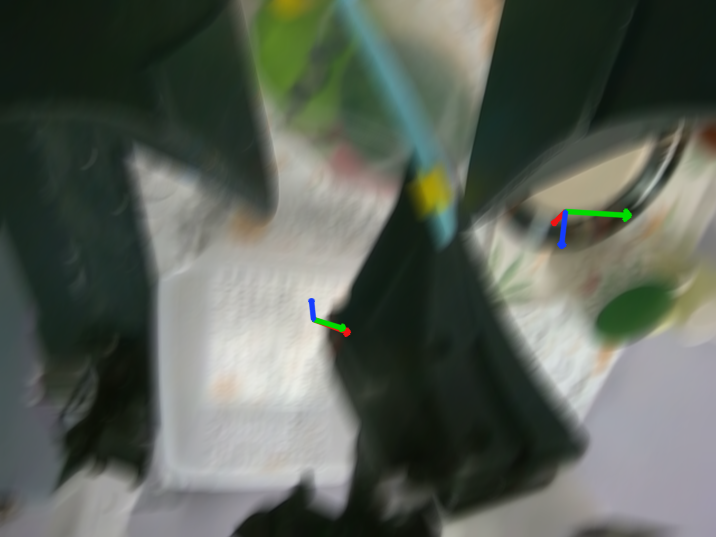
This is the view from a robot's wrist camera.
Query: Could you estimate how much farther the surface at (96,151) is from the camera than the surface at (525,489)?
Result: Approx. 26.2 cm.
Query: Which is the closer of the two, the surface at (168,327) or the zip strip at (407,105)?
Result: The zip strip at (407,105).
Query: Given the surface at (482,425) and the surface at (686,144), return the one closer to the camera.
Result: The surface at (482,425).
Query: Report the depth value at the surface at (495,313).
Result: Approx. 16.7 cm.
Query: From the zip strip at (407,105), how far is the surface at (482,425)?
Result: Approx. 11.3 cm.
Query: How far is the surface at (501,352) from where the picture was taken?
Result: Approx. 16.0 cm.
